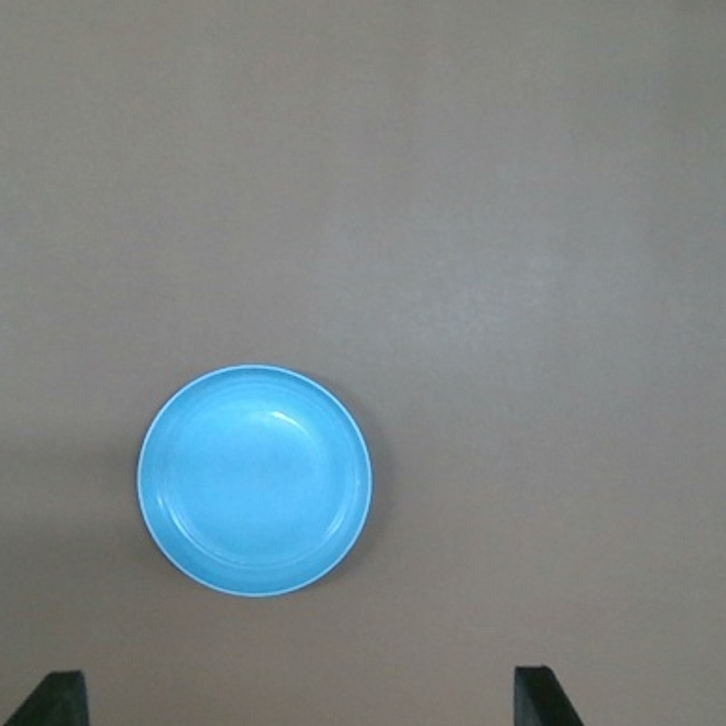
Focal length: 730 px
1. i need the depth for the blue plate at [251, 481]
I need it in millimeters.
~631 millimeters
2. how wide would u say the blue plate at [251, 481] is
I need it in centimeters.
~20.0 centimeters
